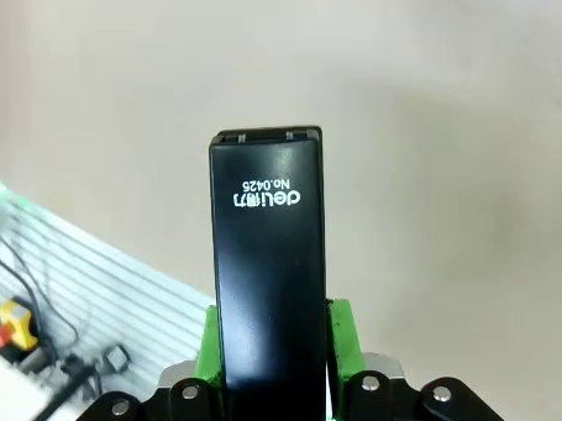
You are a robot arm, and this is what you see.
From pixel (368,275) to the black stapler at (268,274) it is 23.7 cm.
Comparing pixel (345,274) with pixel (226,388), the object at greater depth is pixel (345,274).
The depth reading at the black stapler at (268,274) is 11.1 cm.
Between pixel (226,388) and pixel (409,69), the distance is 22.1 cm.
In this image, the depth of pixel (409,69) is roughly 26.2 cm.
